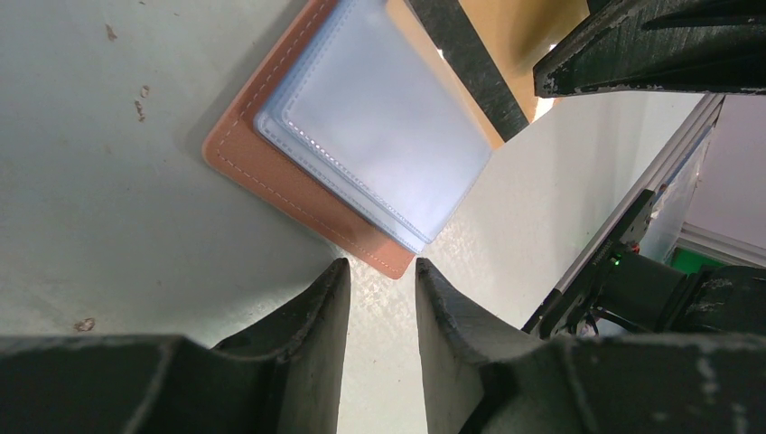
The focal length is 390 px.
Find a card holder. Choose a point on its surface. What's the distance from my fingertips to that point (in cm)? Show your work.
Where the fingertips would meet: pixel (380, 264), depth ≈ 14.9 cm
Card holder: pixel (359, 115), depth ≈ 11.9 cm
Forward = object depth - fingertip depth = 11.9 - 14.9 = -3.0 cm
Right of the fingertips ≈ -0.6 cm
Down from the fingertips ≈ -4.9 cm
Total distance = √(forward² + right² + down²) = √((-3.0)² + (-0.6)² + (-4.9)²) = 5.8 cm
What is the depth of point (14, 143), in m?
0.077
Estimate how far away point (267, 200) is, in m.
0.114
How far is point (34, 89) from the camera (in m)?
0.076
